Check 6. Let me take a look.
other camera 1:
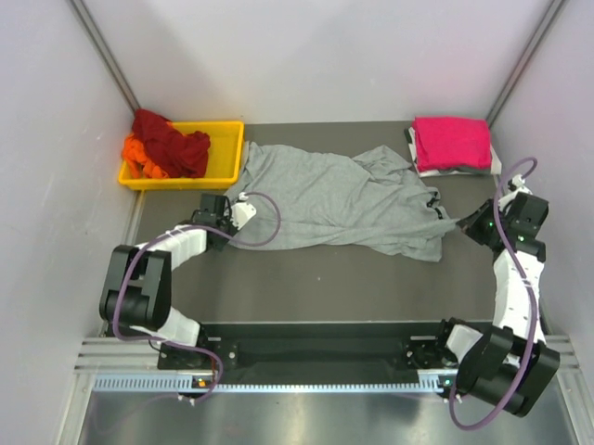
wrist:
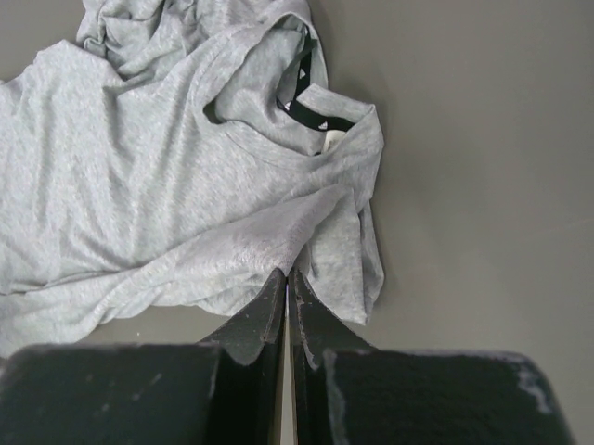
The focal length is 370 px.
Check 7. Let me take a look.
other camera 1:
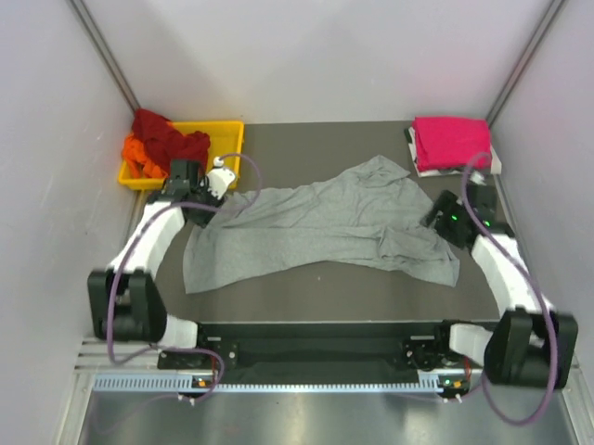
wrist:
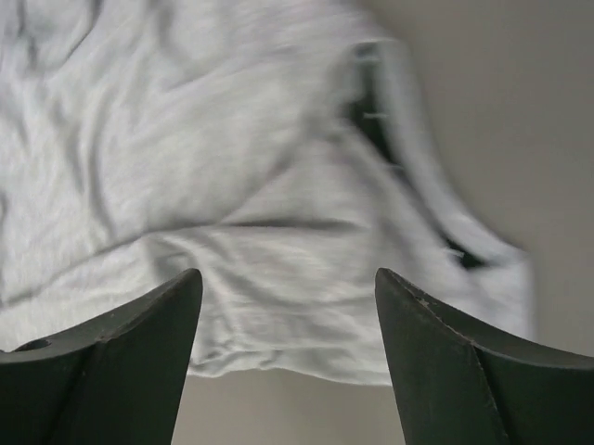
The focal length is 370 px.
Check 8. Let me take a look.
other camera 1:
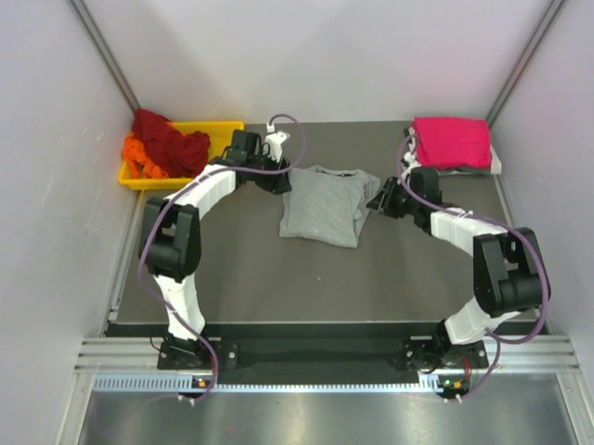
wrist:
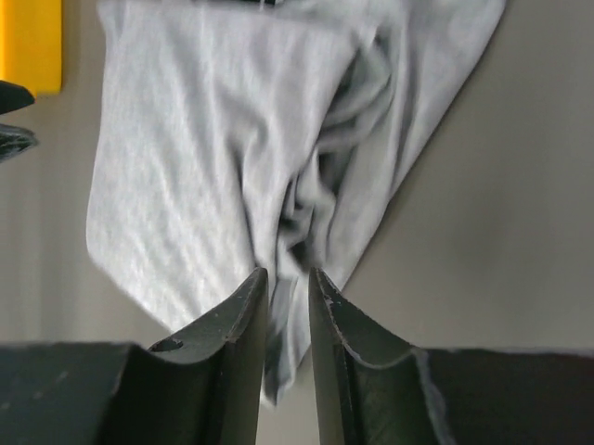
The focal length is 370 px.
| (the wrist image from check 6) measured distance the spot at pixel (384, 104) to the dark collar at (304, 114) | 57 millimeters. |
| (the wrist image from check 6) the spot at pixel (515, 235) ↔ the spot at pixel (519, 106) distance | 79 millimeters. |
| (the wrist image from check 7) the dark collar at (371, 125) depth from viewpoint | 204 millimeters. |
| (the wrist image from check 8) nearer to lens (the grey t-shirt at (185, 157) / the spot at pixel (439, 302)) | The spot at pixel (439, 302). |
